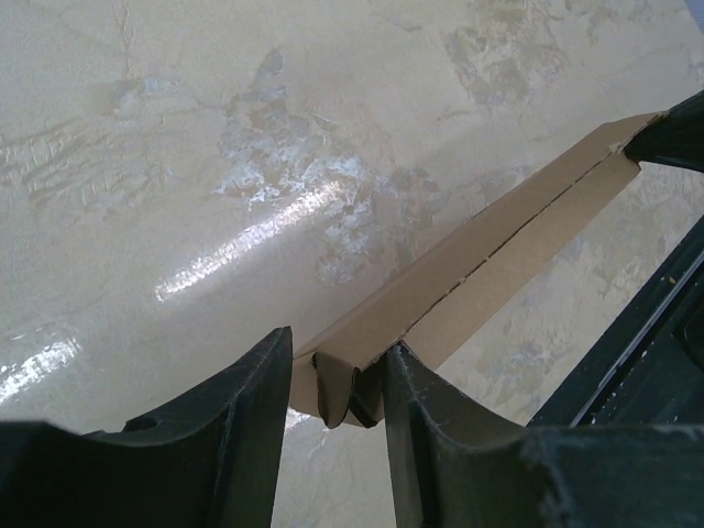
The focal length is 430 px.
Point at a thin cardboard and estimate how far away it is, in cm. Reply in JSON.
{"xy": [458, 285], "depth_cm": 16.2}
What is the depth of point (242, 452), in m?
0.08
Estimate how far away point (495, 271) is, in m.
0.17
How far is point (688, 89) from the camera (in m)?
0.50
